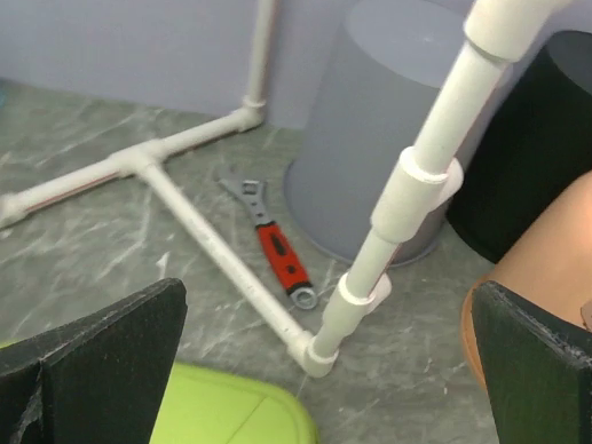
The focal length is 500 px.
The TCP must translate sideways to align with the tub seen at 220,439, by 10 cm to the left.
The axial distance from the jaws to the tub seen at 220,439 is 5 cm.
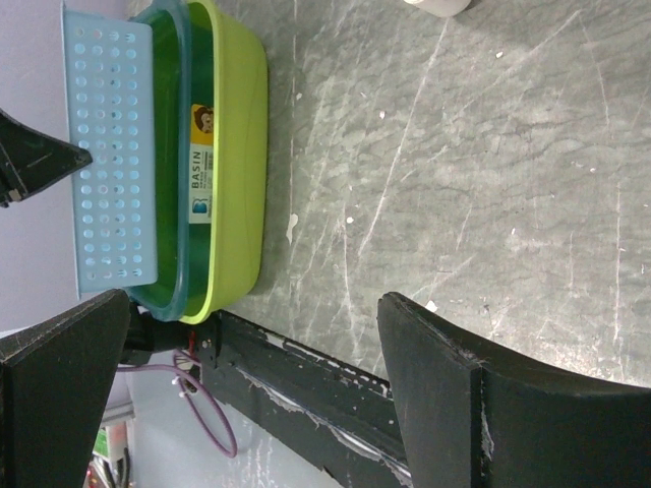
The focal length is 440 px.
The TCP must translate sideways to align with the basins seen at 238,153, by 3 cm to the left.
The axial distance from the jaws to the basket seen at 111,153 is 27 cm.
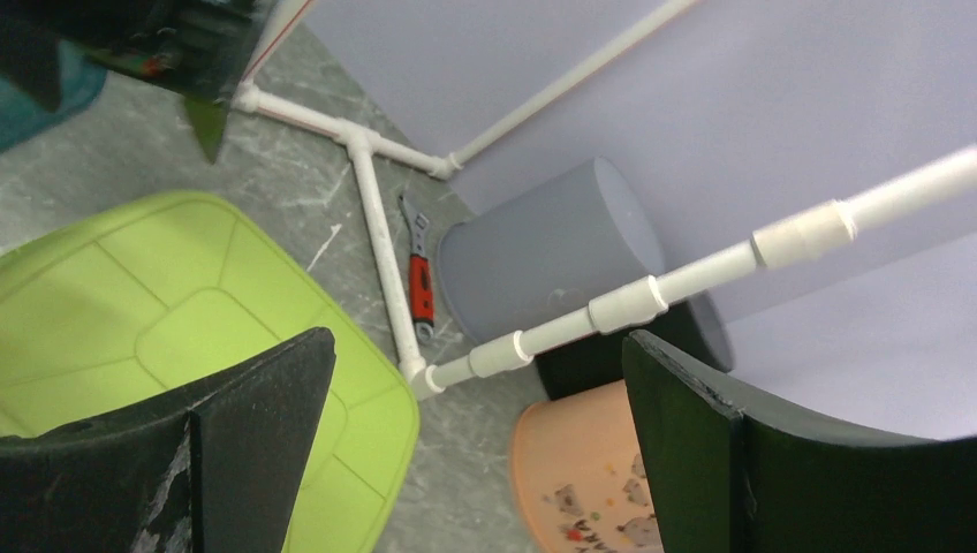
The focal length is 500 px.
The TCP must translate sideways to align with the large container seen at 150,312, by 23 cm to the left.
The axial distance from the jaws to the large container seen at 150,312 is 12 cm.
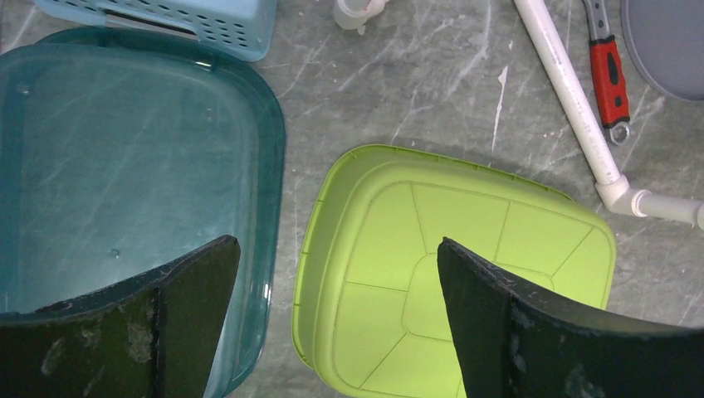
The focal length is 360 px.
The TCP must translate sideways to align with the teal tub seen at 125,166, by 22 cm to the left.
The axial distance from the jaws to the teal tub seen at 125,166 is 17 cm.
